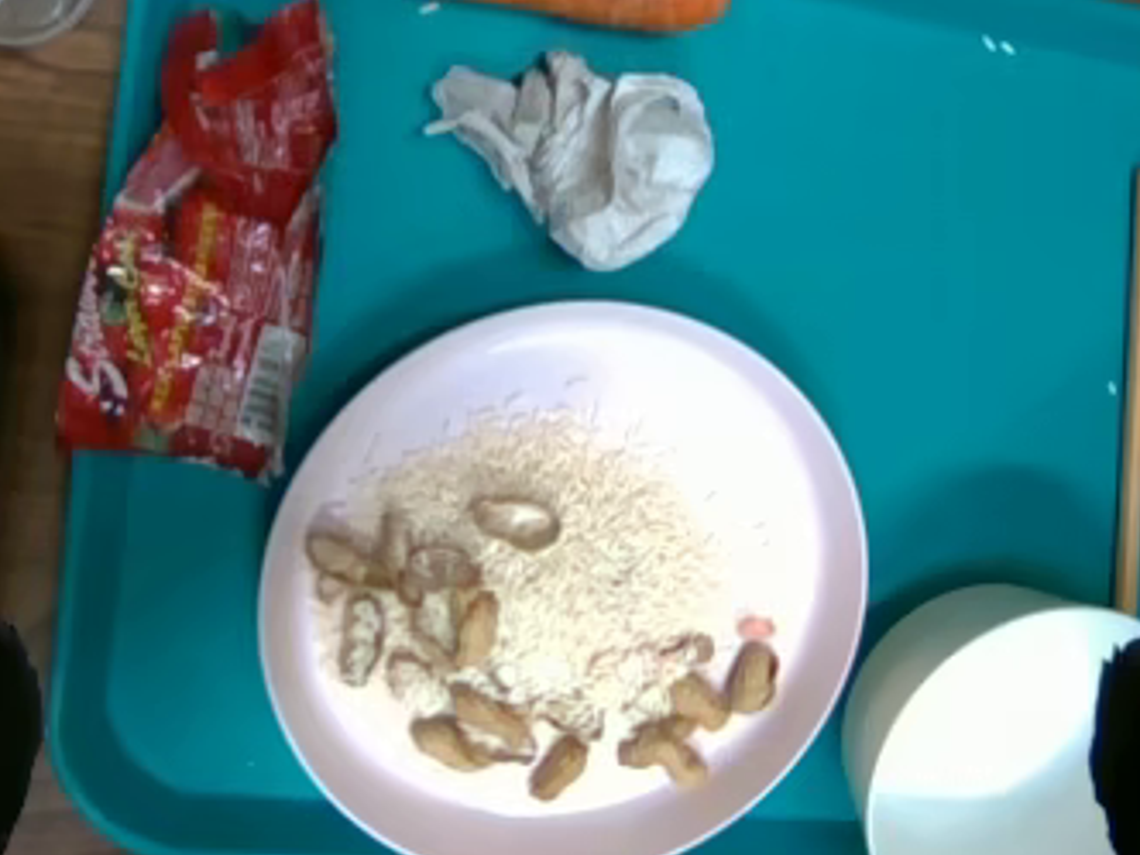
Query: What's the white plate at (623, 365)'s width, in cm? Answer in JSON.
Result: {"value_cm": 18.6}
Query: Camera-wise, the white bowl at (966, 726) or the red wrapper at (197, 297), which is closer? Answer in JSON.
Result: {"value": "red wrapper"}
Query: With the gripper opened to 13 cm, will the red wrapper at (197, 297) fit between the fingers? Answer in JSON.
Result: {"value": true}
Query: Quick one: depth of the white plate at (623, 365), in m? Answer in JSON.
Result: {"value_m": 0.340}
